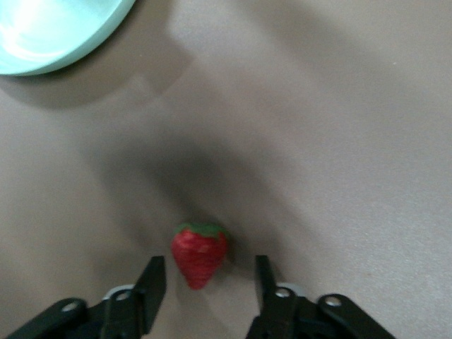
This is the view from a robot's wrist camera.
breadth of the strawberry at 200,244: 3.0 centimeters
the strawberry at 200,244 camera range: 15.4 centimeters
